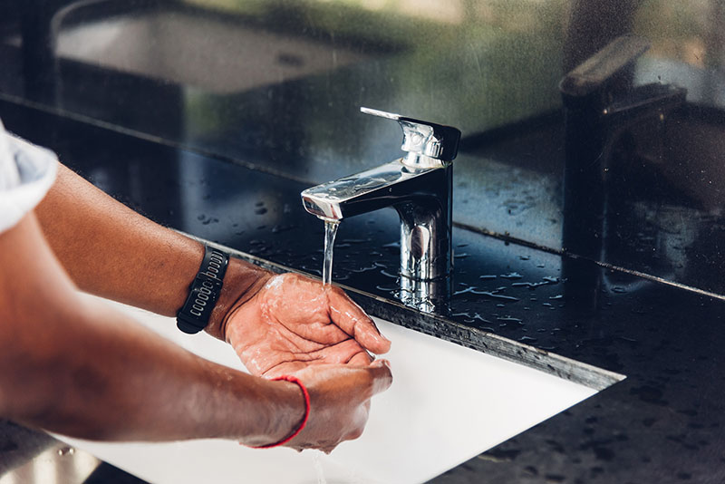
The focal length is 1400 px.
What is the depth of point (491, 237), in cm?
149.7
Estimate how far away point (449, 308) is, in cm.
133.1
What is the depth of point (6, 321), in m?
0.931
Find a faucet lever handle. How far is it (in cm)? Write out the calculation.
Position in the image: (423, 139)
Endpoints: (360, 109), (457, 153)
Apparent span = √((457 − 360)² + (153 − 109)²) = 107 px
True span ≈ 10.0 cm
Depth = focal length × true span ÷ apparent span = 1400 × 10.0 ÷ 107 = 130.8 cm
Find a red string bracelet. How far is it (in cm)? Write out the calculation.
Position in the image: (304, 418)
Endpoints: (284, 444), (301, 382)
Apparent span = √((301 − 284)² + (444 − 382)²) = 64 px
True span ≈ 5.4 cm
Depth = focal length × true span ÷ apparent span = 1400 × 5.4 ÷ 64 = 118.1 cm
